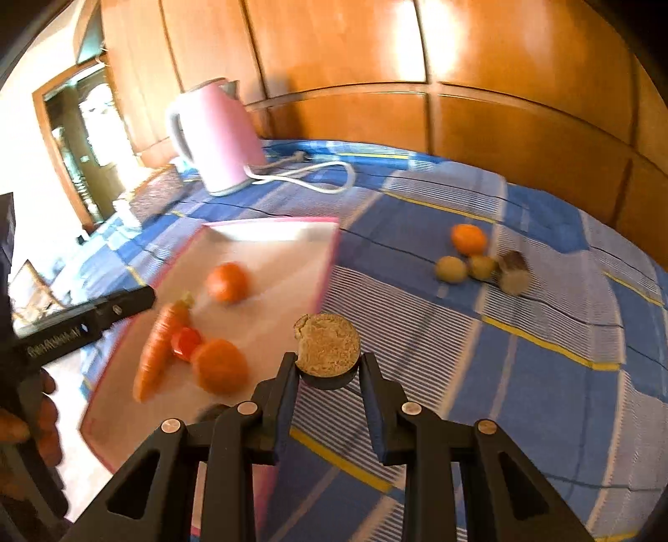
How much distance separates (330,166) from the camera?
0.453 meters

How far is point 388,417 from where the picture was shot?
7.5 centimetres

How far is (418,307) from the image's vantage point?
0.210m

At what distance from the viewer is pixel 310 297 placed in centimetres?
23.0

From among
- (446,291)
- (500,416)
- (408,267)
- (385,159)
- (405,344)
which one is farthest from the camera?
(385,159)

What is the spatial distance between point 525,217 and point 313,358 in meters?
0.332

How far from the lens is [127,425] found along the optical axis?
15.5 centimetres

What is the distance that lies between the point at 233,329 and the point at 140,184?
50.9 centimetres

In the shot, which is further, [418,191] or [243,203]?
[243,203]

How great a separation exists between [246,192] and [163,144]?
2.757ft

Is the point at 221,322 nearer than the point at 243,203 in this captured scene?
Yes

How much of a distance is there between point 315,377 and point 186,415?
0.442 ft

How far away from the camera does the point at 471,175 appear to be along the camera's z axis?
1.096ft

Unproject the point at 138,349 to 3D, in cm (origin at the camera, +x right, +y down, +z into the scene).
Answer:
(-19.8, 6.1, 21.0)

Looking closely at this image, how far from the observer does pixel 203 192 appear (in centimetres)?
51.4

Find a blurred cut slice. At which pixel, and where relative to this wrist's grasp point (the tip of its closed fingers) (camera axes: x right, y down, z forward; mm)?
(328, 344), offset (-1, -13, -16)

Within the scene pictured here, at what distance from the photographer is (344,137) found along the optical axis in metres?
0.464

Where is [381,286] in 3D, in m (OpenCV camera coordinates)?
(0.050, -0.004, 0.233)
